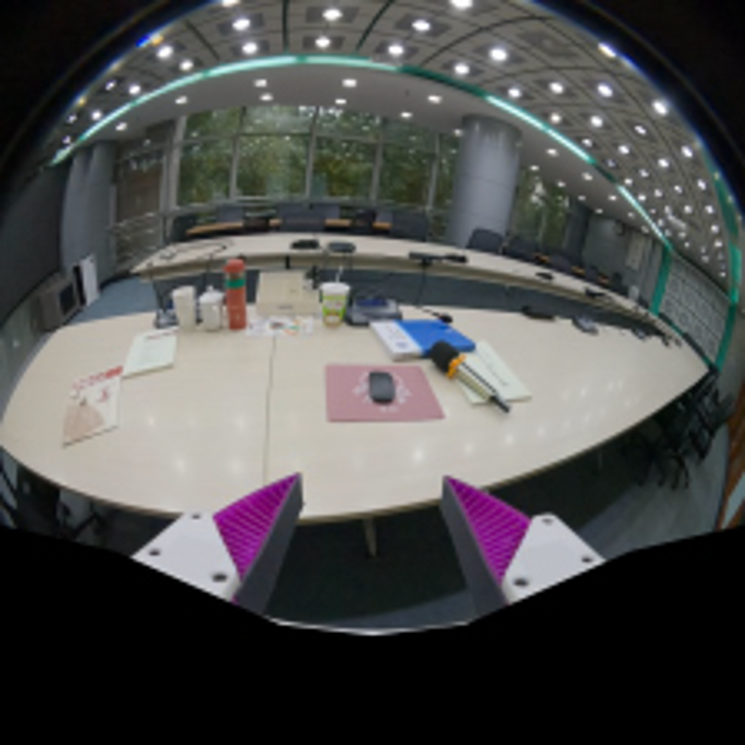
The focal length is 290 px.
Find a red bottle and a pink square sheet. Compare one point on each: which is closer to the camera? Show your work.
Red bottle: pixel (234, 271), depth ≈ 75.3 cm
Pink square sheet: pixel (347, 400), depth ≈ 64.7 cm
Compare the depths: 64.7 < 75.3
Closer to the camera: pink square sheet
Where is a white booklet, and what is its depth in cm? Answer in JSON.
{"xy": [151, 350], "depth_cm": 68.3}
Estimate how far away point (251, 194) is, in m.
4.206
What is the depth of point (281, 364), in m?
0.733
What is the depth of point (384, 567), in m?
0.990
